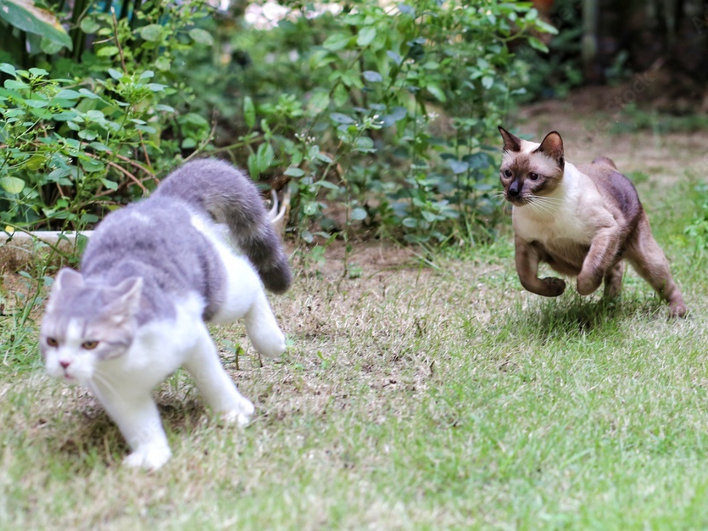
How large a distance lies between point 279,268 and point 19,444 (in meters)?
1.15

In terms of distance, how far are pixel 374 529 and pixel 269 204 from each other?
9.08 ft

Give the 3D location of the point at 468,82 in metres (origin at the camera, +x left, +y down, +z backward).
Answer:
(-0.72, -1.15, -5.12)

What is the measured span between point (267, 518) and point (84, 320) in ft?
2.46

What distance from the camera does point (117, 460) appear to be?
8.37 ft

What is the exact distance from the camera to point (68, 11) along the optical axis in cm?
516

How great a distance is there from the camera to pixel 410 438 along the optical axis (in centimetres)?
272

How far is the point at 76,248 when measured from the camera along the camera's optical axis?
3.82 m

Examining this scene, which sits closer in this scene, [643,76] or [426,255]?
[426,255]

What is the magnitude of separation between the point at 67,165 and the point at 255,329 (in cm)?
136

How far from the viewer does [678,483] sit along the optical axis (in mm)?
2449

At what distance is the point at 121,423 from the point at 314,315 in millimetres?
1539

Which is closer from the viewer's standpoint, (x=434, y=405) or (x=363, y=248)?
(x=434, y=405)

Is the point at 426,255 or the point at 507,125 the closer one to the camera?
the point at 426,255

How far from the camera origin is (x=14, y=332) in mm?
3360

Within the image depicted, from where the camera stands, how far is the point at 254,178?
4.41m

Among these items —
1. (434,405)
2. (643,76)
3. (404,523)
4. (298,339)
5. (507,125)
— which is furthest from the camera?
(643,76)

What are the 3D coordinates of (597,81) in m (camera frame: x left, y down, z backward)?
(-3.07, -2.32, -10.20)

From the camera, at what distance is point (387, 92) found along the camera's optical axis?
502cm

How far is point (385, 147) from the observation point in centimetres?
558

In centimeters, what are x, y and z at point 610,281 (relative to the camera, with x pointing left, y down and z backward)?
(-132, 8, -417)

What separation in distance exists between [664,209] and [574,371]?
3.00 m

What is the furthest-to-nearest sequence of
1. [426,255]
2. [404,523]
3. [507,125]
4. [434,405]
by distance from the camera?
1. [507,125]
2. [426,255]
3. [434,405]
4. [404,523]
